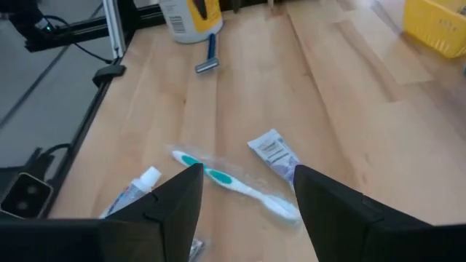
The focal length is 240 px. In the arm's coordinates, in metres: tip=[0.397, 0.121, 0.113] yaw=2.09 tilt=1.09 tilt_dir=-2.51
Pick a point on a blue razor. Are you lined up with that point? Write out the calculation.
Blue razor: at (209, 57)
Spot straight below the gripper: (274, 248)
Offset right in the image ≈ -0.072 m
Offset up in the image ≈ 0.296 m
Image right, in the arm's axes = (cos(yaw), sin(yaw)) = (cos(2.09), sin(2.09)) = (-0.496, 0.868)
Image up, in the arm's axes = (-sin(yaw), cos(yaw)) = (-0.868, -0.496)
Move = offset right × image right + offset up × image up = -0.072 × (-0.496, 0.868) + 0.296 × (-0.868, -0.496) = (-0.221, -0.209) m
Goal = tip + move = (0.397, 0.121) + (-0.221, -0.209) = (0.176, -0.088) m
Distance to move = √((-0.221)² + (-0.209)²) = 0.304 m
Lined up (within 0.02 m)? 0.304 ≥ 0.02, so no
